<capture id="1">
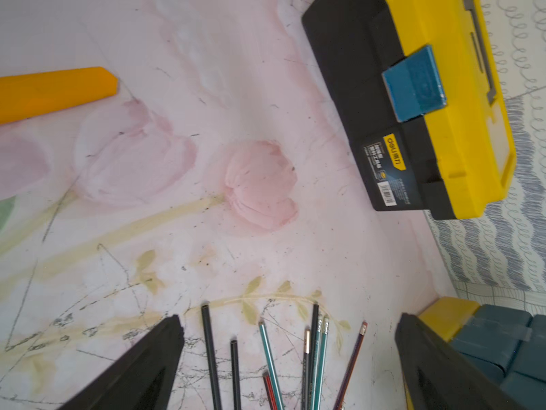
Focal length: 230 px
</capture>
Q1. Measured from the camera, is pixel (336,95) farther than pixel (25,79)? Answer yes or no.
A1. Yes

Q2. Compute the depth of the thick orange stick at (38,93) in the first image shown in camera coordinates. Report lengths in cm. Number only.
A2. 18.3

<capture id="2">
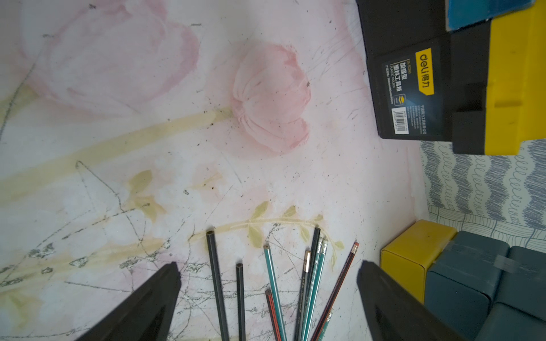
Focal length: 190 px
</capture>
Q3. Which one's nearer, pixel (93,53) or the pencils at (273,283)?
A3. pixel (93,53)

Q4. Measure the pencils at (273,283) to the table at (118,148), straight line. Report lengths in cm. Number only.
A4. 20.2

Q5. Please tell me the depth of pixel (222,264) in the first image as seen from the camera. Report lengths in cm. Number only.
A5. 25.5

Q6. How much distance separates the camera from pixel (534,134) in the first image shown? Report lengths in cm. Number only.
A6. 34.6

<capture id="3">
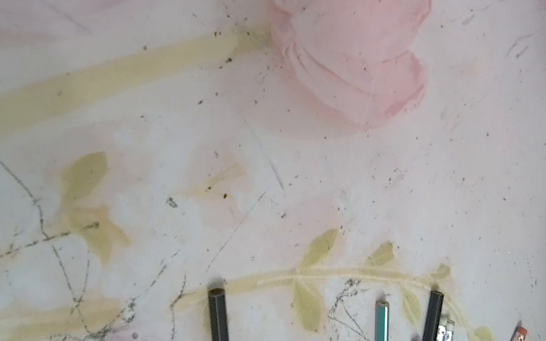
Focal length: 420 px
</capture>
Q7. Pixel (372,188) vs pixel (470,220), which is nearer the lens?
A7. pixel (372,188)

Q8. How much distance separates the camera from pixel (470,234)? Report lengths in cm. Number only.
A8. 27.9

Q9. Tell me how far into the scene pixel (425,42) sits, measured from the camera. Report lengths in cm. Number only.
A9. 23.4

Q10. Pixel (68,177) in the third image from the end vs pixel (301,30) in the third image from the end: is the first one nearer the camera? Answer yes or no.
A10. Yes

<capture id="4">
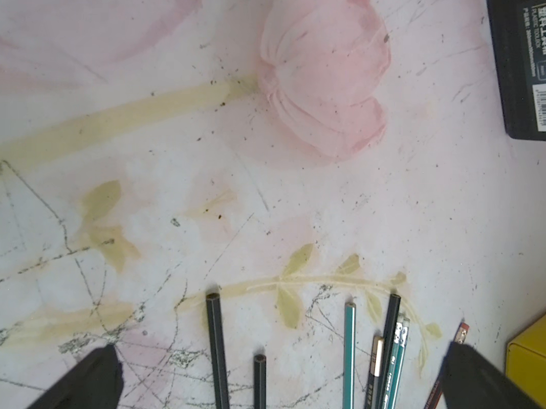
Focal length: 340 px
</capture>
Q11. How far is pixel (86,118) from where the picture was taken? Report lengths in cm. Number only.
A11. 14.3

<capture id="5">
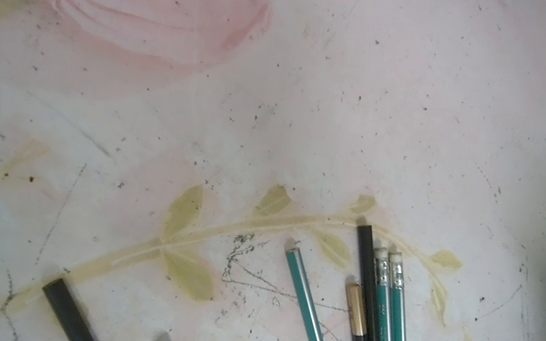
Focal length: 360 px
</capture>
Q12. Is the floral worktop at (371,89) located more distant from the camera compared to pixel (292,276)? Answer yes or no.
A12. Yes

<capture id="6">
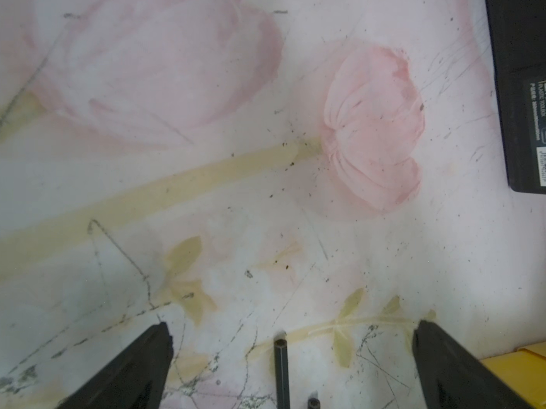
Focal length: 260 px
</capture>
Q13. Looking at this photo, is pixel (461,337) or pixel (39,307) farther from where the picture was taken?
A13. pixel (461,337)

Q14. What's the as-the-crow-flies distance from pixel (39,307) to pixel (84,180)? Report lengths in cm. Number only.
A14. 4.4

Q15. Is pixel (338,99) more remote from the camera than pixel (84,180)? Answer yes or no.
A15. Yes

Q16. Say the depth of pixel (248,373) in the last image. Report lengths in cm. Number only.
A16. 14.2

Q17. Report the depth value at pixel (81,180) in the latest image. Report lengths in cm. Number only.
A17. 10.3

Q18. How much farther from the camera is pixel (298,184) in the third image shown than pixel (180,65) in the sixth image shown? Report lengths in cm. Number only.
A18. 8.7

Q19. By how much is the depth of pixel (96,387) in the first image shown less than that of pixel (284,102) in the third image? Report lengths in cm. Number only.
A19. 12.5

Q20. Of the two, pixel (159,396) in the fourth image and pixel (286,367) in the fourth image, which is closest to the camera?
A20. pixel (159,396) in the fourth image

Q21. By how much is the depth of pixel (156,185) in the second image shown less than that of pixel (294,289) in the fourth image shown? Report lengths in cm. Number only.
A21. 6.5

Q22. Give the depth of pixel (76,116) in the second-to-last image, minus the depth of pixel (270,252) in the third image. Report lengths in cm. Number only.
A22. -5.2

